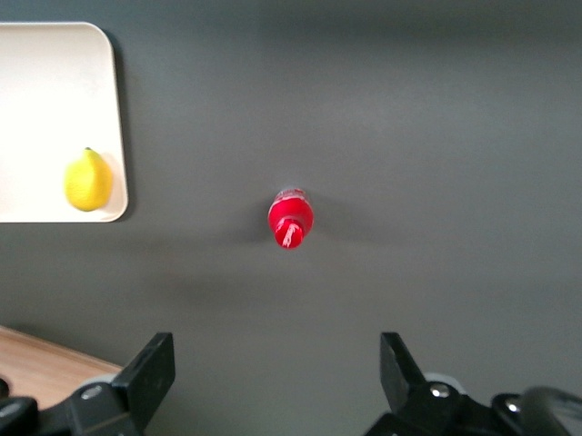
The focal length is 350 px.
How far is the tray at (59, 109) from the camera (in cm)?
47.0
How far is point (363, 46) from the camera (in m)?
0.459
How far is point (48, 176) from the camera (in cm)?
49.0
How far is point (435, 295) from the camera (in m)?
0.523
